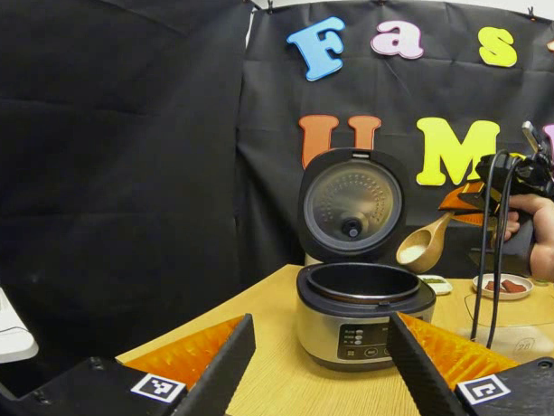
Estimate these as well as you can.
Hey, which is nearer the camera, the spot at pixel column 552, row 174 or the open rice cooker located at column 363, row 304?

Closer: the spot at pixel column 552, row 174

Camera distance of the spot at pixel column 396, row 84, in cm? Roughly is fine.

It's about 95 centimeters away.

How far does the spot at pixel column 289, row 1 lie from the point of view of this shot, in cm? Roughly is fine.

130 centimeters or so.

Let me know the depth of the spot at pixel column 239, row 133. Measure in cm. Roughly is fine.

The camera is 116 centimeters from the spot at pixel column 239, row 133.

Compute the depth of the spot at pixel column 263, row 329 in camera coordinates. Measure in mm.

The camera is 533 millimeters from the spot at pixel column 263, row 329.

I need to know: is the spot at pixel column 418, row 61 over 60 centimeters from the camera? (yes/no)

Yes

